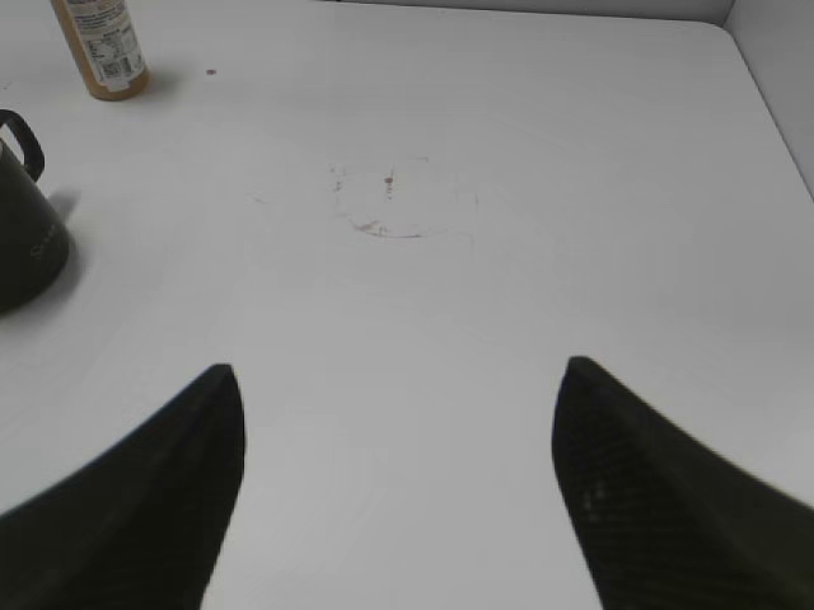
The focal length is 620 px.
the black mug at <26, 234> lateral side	Left
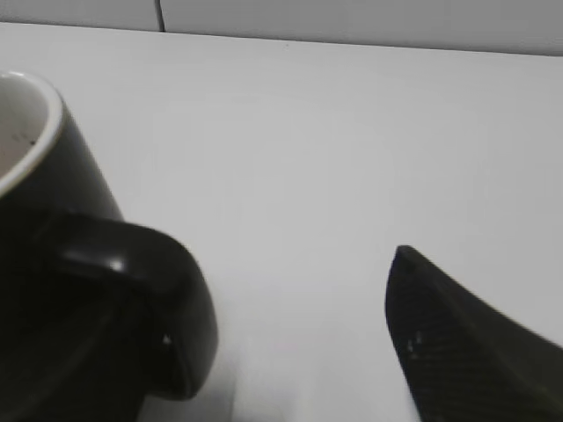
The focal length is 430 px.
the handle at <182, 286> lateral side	Left
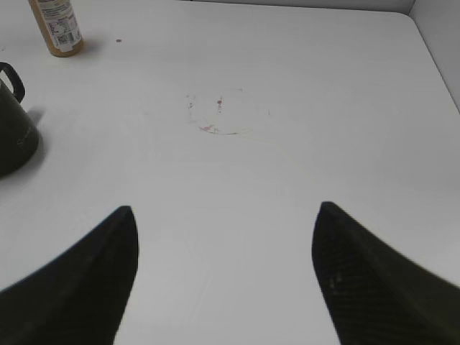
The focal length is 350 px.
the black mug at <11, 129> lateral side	Left
